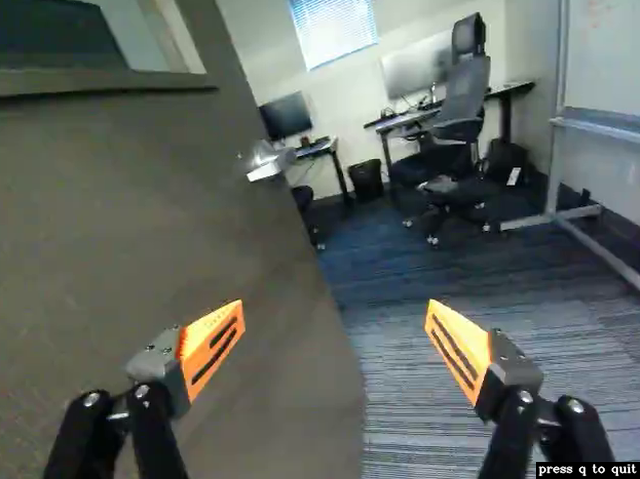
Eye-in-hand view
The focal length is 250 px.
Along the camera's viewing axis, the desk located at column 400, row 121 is 7 feet out.
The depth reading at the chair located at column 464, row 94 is 5 feet.
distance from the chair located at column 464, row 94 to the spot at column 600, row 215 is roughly 4 feet
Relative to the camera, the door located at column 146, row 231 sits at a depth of 1 foot.
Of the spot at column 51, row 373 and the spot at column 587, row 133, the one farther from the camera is the spot at column 587, row 133.
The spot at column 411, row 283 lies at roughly 5 feet from the camera.
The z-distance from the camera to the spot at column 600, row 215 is 4 feet.
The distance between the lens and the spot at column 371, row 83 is 8 feet.
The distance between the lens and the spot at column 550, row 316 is 3 feet.
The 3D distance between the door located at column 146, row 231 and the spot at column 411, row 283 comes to 5 feet.
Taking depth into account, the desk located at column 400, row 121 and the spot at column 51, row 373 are 8 feet apart.
